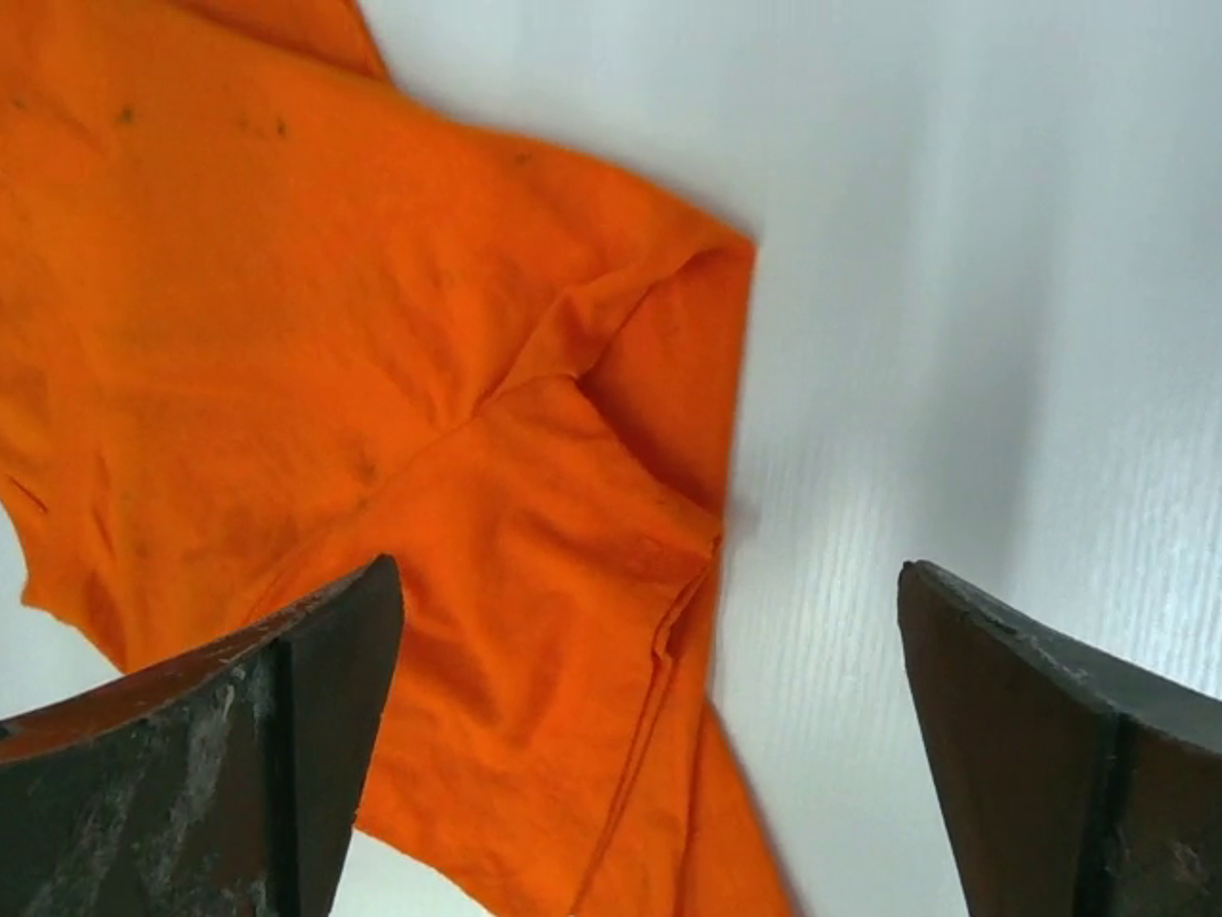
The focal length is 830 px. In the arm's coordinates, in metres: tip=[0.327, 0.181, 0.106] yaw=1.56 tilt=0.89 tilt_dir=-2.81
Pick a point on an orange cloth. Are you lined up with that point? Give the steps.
Orange cloth: pixel (308, 329)
Spot straight below the gripper: (779, 522)
Offset right in the picture ≈ -0.166 m
Offset up in the picture ≈ 0.059 m
Picture right, in the arm's axes = (cos(yaw), sin(yaw)) = (cos(1.56), sin(1.56)) = (0.011, 1.000)
Picture up, in the arm's axes = (-sin(yaw), cos(yaw)) = (-1.000, 0.011)
Move = offset right × picture right + offset up × picture up = -0.166 × (0.011, 1.000) + 0.059 × (-1.000, 0.011) = (-0.061, -0.165) m
Target = tip + move = (0.327, 0.181) + (-0.061, -0.165) = (0.266, 0.016) m
Length of the move = √((-0.061)² + (-0.165)²) = 0.176 m
Lined up (within 0.02 m)? 0.176 ≥ 0.02, so no
